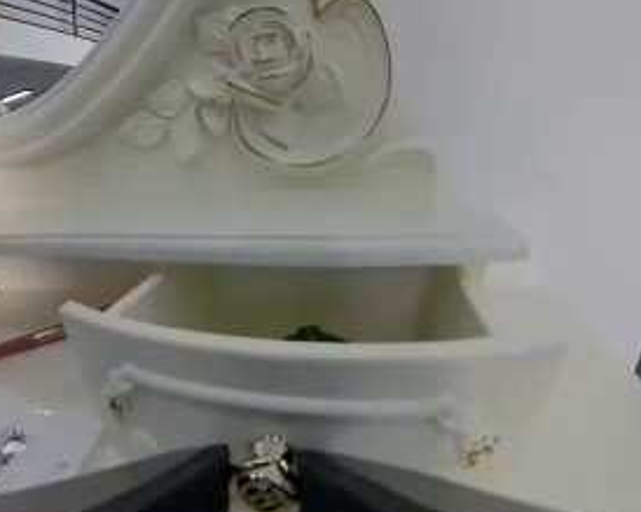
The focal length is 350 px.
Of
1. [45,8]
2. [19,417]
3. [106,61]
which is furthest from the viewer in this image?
[45,8]

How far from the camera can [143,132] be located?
25.7 cm

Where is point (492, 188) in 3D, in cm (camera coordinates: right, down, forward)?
(13.3, -5.3, 26.4)

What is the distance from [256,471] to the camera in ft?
0.31

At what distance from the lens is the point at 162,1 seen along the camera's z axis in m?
0.21

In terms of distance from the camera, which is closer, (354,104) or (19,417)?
(19,417)

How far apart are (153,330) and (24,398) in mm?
140

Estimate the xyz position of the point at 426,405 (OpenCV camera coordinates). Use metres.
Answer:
(0.034, 0.045, 0.102)

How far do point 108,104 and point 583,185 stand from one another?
1.280 feet

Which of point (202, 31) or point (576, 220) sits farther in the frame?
point (576, 220)

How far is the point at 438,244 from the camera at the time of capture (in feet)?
0.45

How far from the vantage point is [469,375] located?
0.10 meters

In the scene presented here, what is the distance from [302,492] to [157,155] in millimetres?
262

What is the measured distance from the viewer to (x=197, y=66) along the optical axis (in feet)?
0.79

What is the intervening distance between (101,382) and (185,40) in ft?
0.79

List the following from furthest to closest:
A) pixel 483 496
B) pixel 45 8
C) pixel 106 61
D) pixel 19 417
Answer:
1. pixel 45 8
2. pixel 106 61
3. pixel 19 417
4. pixel 483 496

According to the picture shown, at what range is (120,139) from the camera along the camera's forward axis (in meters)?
0.26

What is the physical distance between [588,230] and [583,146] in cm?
7.2

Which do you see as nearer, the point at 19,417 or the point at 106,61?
the point at 19,417

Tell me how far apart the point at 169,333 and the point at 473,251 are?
0.390 feet

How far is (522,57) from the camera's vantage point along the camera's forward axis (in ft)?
0.77

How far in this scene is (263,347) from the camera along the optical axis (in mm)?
104

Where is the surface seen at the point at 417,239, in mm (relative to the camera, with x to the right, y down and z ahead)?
(38, -7, 138)
